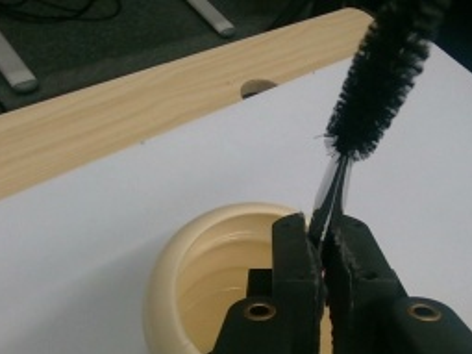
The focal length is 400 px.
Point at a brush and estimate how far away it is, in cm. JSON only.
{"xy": [391, 56], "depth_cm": 8.1}
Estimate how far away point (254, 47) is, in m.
0.47
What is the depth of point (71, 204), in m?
0.28
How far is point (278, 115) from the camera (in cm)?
38.0
